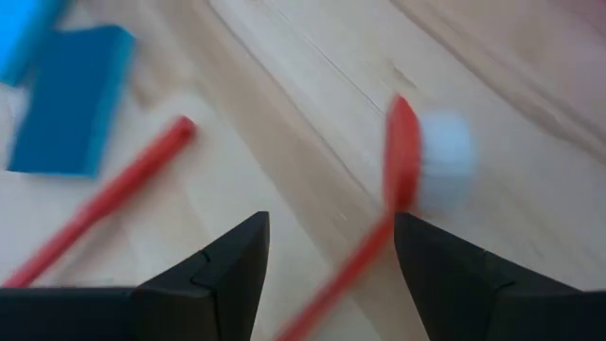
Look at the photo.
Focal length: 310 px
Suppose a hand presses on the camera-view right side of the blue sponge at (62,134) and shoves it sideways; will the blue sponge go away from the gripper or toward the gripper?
Away from the gripper.
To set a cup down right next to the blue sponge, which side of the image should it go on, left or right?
Left.
